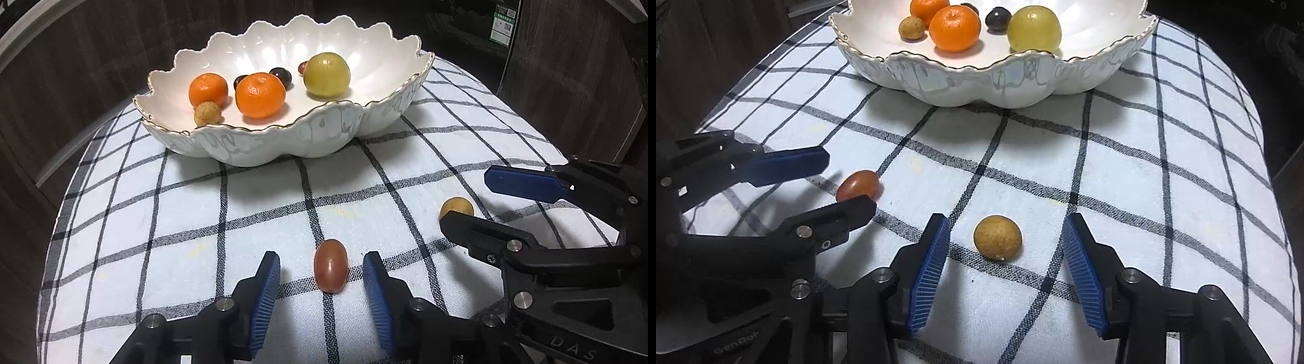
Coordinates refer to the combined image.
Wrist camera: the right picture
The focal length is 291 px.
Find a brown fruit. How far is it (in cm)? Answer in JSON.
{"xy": [997, 237], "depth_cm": 12.8}
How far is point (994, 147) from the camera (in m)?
0.191
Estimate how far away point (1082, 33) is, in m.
0.281
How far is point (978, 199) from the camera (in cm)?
16.4
